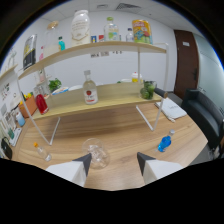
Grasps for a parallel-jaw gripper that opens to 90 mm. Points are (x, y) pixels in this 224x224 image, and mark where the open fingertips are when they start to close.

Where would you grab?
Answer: [[164, 134], [173, 140]]

